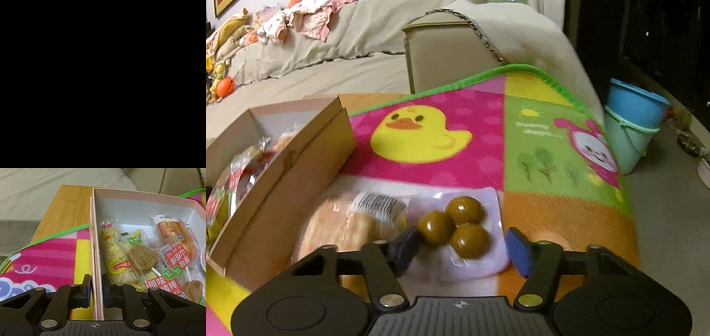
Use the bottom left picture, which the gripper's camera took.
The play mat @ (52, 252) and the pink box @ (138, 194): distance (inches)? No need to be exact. 6 inches
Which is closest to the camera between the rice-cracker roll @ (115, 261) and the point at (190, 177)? the rice-cracker roll @ (115, 261)
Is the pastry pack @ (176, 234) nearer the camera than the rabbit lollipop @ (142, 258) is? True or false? false
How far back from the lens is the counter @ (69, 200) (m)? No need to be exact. 0.34 meters
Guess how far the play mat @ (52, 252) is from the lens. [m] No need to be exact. 0.21 meters
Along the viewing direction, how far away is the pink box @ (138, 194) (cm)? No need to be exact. 22 centimeters
